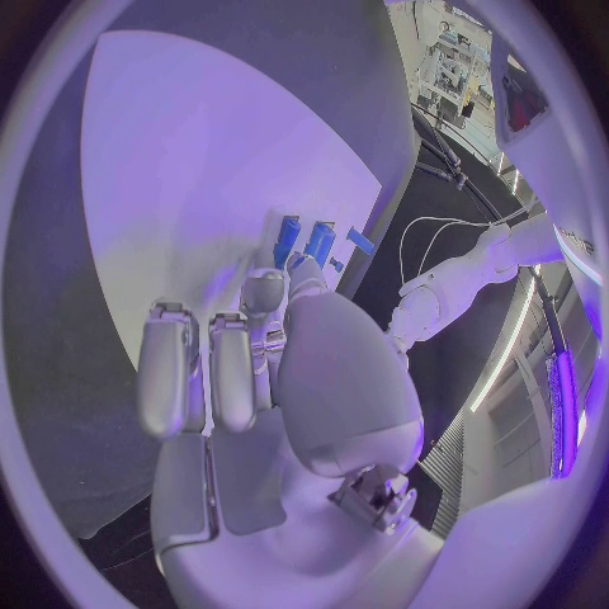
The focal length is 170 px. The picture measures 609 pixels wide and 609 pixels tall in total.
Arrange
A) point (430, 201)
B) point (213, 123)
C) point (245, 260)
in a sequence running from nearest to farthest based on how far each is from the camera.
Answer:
point (213, 123) < point (245, 260) < point (430, 201)

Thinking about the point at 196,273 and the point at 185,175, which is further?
the point at 196,273

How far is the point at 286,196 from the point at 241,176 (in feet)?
0.142

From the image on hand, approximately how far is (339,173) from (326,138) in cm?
4.5

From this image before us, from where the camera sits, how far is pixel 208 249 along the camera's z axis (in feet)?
0.311

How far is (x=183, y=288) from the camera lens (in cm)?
9.3

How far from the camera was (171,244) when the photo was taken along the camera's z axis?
7.4 centimetres

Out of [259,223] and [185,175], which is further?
[259,223]

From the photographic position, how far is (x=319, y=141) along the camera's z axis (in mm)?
114

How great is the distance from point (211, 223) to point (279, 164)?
0.056 m

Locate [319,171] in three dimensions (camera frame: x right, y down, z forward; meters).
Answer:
(0.018, -0.094, 0.134)

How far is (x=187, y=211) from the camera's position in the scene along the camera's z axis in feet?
0.236

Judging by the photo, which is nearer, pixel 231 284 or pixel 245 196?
pixel 245 196

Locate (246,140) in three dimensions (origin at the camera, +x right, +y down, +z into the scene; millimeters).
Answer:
(-29, -72, 75)

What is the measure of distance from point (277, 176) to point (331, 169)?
0.071 m

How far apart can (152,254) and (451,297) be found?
451mm

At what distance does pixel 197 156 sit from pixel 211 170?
0.40 inches

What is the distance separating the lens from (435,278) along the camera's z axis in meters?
0.306

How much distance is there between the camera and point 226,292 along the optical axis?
0.126m

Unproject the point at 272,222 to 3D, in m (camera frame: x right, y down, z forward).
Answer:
(-0.020, -0.050, 0.125)

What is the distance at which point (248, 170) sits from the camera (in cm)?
8.7

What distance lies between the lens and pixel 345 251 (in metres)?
0.302

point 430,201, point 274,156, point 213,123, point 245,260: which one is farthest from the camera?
point 430,201
